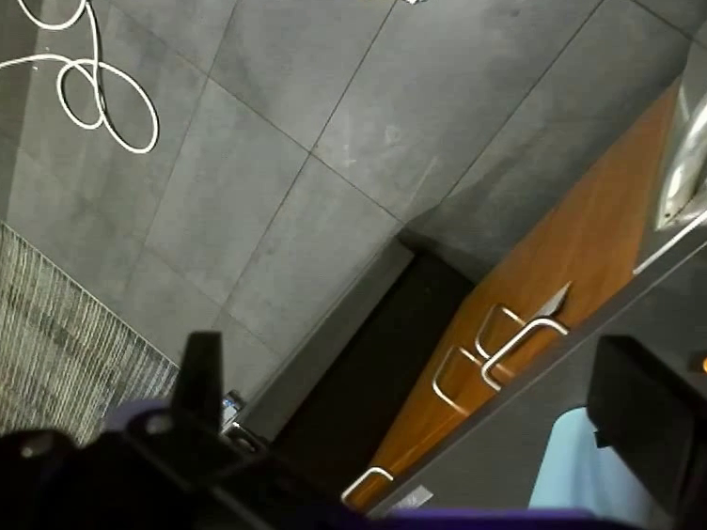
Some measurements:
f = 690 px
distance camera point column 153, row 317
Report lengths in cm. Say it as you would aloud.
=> Two hundred twelve centimetres.
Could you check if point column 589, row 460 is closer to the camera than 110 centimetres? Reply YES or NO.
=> YES.
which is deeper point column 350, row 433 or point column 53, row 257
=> Point column 53, row 257.
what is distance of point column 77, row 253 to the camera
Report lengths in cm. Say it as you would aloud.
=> Two hundred thirteen centimetres.
